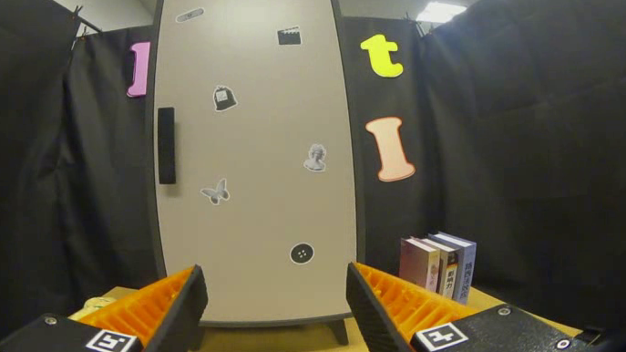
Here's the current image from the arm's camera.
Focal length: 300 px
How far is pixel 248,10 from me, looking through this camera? 445 mm
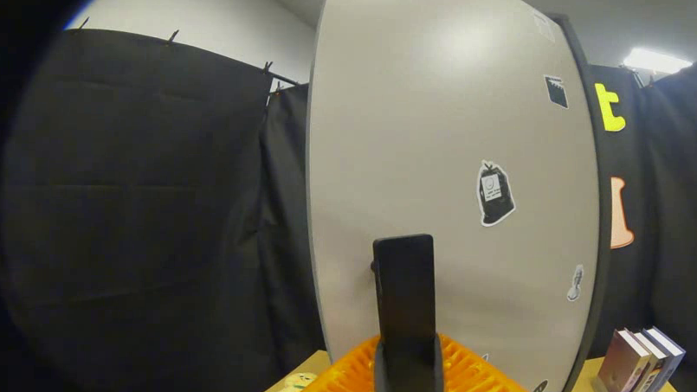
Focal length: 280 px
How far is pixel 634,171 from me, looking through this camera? 653 mm
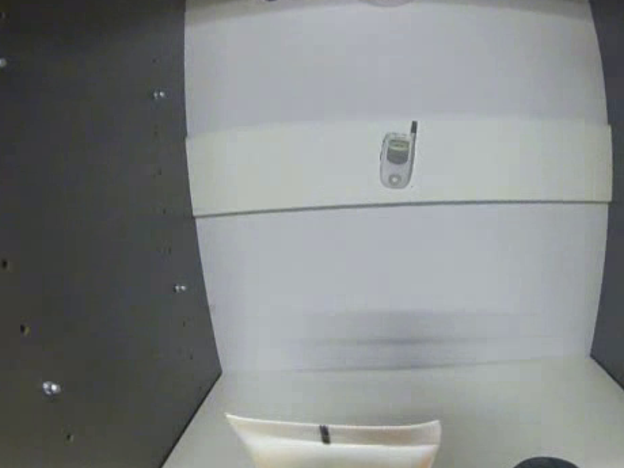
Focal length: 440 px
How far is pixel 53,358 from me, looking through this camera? 173 mm
